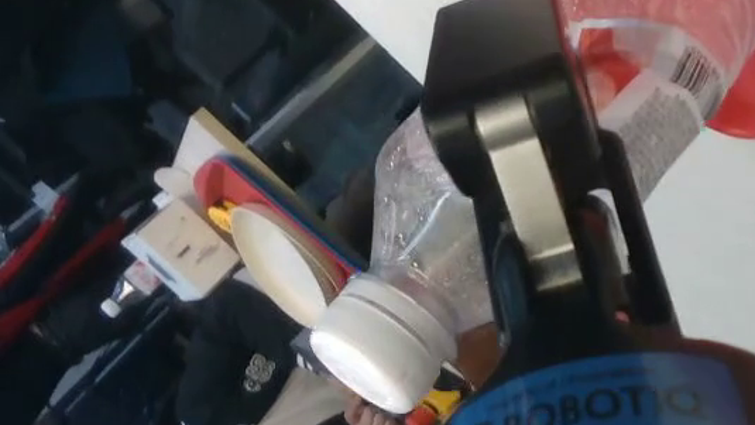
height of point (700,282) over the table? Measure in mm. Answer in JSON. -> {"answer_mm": 0}
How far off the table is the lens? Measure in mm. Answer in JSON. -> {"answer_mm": 339}
